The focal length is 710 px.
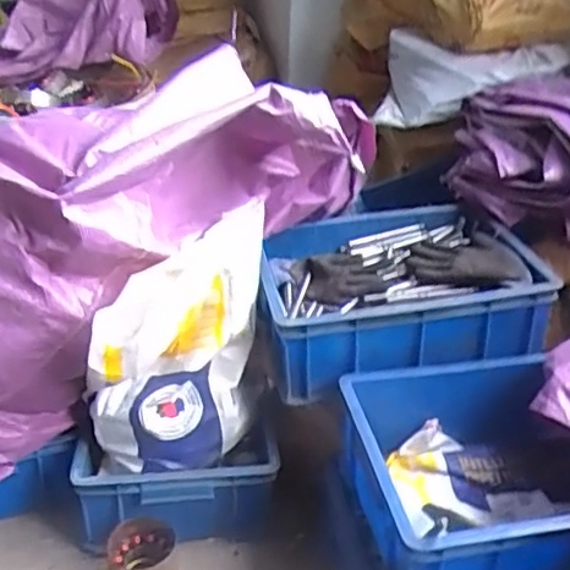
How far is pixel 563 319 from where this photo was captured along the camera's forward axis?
1.145m

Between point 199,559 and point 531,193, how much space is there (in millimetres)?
728

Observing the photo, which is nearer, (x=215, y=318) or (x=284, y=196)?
(x=215, y=318)

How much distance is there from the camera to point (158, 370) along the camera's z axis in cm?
98.4

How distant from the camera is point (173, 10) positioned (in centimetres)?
149.8

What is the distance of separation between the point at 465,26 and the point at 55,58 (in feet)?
2.874

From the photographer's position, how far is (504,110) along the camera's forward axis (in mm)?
1213

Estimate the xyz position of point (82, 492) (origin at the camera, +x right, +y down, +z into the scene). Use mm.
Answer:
(-280, 286, 984)

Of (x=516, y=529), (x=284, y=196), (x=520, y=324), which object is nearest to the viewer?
(x=516, y=529)

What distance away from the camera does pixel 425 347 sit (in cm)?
97.6

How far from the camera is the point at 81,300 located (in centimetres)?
88.9

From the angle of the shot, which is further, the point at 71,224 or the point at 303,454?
the point at 303,454

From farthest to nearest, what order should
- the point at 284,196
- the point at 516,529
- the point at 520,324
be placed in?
the point at 284,196 → the point at 520,324 → the point at 516,529

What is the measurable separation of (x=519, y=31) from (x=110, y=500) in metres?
1.076

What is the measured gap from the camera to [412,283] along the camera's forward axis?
3.503 feet

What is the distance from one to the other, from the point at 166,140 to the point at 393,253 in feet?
1.473

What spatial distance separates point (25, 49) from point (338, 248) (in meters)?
0.947

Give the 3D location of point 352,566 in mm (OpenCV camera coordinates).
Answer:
(89, 371, 952)

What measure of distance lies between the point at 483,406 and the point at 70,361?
1.893ft

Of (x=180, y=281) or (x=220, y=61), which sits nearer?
(x=180, y=281)

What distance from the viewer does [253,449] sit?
1.045m

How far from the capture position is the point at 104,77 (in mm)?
1601

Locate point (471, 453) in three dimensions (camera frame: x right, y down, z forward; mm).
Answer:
(257, 232, 1001)
